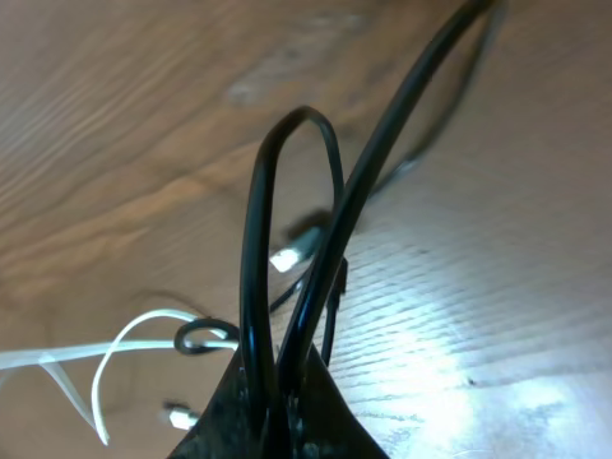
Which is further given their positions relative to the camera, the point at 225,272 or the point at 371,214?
the point at 225,272

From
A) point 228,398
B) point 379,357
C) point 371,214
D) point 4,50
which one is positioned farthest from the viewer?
point 4,50

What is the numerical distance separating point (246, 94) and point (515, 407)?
22.8 cm

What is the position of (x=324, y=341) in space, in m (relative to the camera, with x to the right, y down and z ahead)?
(0.011, 0.070, 0.261)

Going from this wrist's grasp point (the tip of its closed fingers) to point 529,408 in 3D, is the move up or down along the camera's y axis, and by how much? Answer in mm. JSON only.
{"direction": "down", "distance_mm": 62}

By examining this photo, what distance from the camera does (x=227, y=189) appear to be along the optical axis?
0.253m

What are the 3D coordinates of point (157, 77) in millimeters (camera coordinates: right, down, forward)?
(-92, -94, 246)

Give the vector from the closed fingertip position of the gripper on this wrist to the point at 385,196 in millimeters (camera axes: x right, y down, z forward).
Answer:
(52, -52, 132)

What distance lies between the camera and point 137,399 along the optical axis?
33.0 cm

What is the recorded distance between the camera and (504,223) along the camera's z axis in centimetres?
21.3

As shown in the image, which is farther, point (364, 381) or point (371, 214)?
point (364, 381)

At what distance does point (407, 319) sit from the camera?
241 mm

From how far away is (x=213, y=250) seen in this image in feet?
0.878

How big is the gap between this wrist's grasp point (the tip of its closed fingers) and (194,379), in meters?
0.235

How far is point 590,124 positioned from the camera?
19.2 centimetres

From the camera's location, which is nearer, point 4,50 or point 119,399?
point 4,50

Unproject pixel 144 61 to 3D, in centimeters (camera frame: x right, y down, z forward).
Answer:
(-10.0, -10.4, 24.6)

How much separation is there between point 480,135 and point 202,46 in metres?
0.157

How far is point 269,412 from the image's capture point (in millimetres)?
68

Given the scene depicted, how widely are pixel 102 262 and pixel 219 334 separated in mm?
107

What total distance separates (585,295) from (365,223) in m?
0.109

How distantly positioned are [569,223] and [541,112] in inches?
2.10

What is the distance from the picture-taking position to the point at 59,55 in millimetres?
263

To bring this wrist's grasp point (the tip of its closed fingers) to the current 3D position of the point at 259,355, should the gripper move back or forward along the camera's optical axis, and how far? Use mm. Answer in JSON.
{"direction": "back", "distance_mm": 20}

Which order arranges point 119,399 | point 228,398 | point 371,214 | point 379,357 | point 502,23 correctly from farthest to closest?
point 119,399 > point 379,357 > point 371,214 > point 502,23 > point 228,398

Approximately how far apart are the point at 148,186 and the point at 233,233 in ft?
0.225

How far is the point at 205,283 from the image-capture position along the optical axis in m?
0.277
